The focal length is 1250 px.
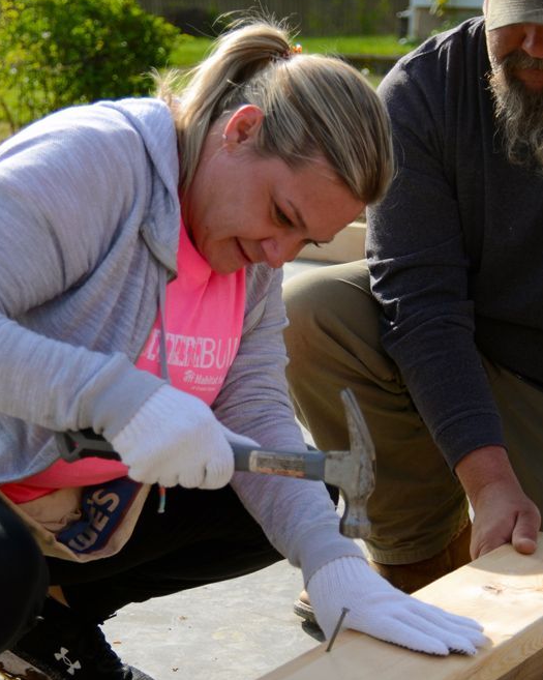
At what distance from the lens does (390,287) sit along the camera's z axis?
301 centimetres

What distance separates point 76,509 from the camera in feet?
7.65

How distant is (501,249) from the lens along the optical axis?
298cm

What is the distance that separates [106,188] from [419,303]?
1.06m

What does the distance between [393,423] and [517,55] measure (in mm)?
942

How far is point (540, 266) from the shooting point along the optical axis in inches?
117

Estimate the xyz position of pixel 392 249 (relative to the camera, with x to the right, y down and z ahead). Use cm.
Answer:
(29, -22, 301)

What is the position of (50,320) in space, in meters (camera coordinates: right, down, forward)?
(-0.37, -0.03, 2.11)

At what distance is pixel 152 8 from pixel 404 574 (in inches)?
1165

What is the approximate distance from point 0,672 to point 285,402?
81 cm

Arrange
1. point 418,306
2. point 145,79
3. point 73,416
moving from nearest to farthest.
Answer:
point 73,416, point 418,306, point 145,79

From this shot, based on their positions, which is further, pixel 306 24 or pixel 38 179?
pixel 306 24

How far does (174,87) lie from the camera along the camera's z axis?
241cm

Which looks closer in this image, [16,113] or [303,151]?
[303,151]

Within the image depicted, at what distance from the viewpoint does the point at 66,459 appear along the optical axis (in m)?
2.01

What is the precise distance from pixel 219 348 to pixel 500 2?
42.1 inches

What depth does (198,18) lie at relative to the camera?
26062mm

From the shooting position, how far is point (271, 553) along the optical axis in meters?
2.63

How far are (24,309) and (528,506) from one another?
1.13m

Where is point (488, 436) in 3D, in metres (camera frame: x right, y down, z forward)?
(0.46, 0.20, 2.66)

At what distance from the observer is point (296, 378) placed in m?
3.17

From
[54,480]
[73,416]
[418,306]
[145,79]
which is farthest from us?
[145,79]

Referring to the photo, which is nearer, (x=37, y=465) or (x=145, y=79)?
(x=37, y=465)
